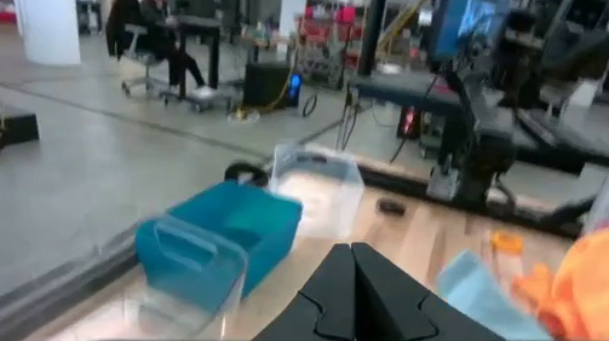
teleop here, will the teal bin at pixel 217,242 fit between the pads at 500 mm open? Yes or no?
yes

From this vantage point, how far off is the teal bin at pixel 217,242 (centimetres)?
34.1 cm

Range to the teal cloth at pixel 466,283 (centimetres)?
38.2 cm

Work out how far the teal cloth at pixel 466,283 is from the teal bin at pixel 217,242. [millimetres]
241 mm

